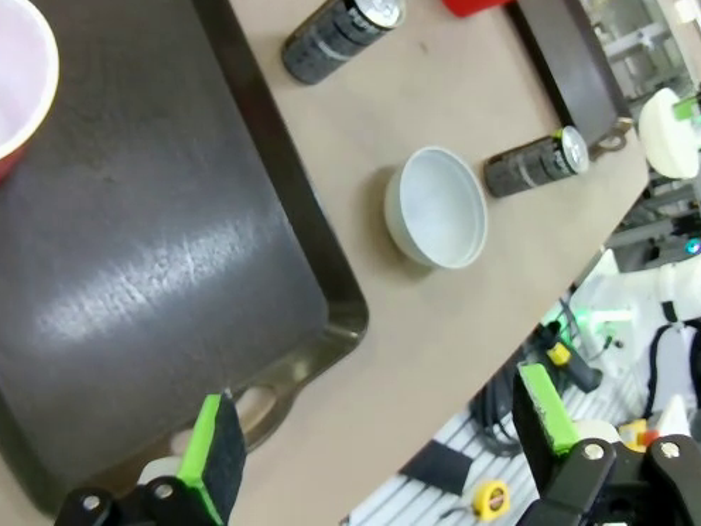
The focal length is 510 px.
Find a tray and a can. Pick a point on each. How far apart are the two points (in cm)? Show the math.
Tray: at (156, 265), depth ≈ 32.8 cm
Can: at (366, 9), depth ≈ 35.8 cm
Difference across the image ≈ 23.2 cm
Depth difference = 35.8 − 32.8 = 3.0 cm
Distance = √(difference across the image² + depth difference²) = √(23.2² + 3.0²) = 23.4 cm
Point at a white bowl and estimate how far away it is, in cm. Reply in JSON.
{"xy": [434, 208], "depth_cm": 50.4}
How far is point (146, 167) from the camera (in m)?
0.340
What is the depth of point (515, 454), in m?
0.703
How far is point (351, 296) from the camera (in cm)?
39.7
